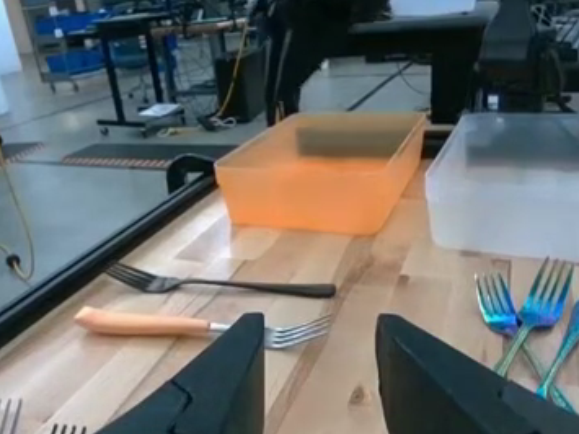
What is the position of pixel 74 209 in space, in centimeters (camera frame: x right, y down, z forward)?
(-131.7, -4.4, 319.2)

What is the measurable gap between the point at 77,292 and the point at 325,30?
30.9 centimetres

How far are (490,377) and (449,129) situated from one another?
76.4 cm

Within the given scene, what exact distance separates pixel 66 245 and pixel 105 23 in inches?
98.14

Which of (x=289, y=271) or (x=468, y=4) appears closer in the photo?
(x=289, y=271)

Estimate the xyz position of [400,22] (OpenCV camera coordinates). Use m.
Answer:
(0.219, -0.385, 1.071)

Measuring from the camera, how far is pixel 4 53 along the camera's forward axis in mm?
5335

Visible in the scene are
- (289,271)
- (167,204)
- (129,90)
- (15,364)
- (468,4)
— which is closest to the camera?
(15,364)

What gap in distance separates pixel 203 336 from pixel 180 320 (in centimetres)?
2.2

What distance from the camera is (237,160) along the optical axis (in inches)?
23.44

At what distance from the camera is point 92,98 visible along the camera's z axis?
5.790 meters

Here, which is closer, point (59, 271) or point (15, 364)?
point (15, 364)

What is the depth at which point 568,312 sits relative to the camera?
15.00 inches

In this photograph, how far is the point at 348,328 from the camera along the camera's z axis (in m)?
0.385

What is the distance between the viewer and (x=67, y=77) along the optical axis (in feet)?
18.190

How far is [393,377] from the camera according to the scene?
91 millimetres

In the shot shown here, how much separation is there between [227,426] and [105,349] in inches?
14.08

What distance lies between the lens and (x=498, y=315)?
0.380m

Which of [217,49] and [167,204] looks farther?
[217,49]

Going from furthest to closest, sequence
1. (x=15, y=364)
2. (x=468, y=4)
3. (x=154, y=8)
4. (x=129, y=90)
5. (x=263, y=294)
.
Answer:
(x=129, y=90) > (x=154, y=8) > (x=468, y=4) > (x=263, y=294) > (x=15, y=364)

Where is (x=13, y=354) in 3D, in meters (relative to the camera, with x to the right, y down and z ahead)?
(-0.210, 0.105, 0.389)

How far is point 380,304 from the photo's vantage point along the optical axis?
0.411 m

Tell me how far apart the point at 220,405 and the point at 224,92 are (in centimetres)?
480.5
